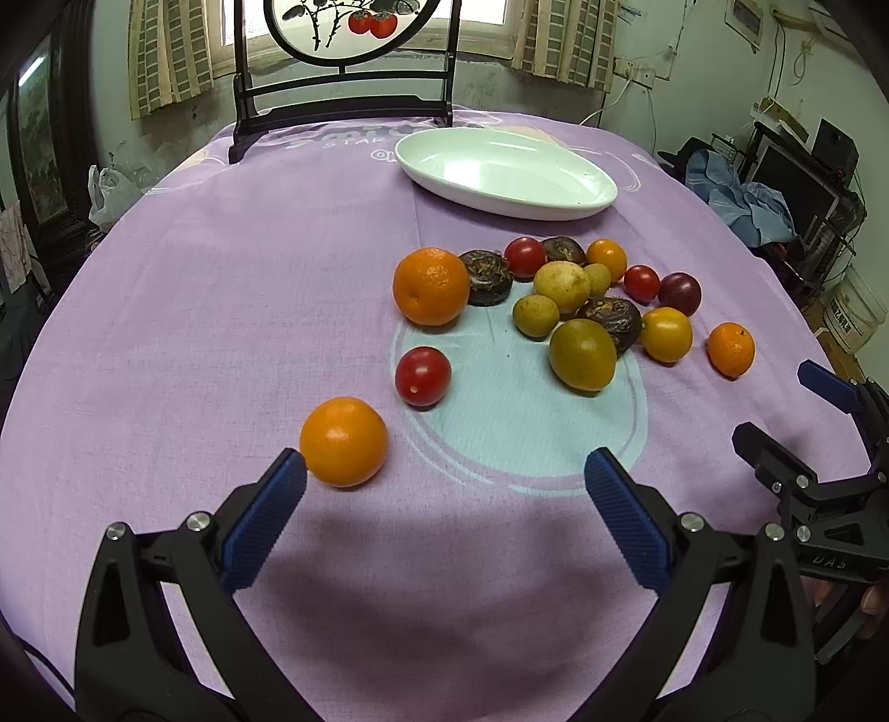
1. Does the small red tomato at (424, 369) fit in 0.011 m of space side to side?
no
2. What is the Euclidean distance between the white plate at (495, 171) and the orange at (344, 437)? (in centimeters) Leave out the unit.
35.7
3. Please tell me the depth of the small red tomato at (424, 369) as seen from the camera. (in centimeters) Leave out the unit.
15.9
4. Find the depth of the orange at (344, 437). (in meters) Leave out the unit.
0.125
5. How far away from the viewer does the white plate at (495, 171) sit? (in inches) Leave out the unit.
14.3
